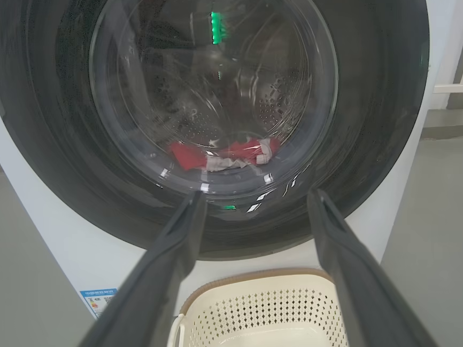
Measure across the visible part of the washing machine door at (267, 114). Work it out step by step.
Real size ≈ 46.9 cm
Edge pixels: (0, 114), (417, 114)
Apparent size = 417 - 0 = 417 px
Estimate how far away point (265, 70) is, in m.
0.370
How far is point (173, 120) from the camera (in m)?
0.402
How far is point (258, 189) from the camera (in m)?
0.420
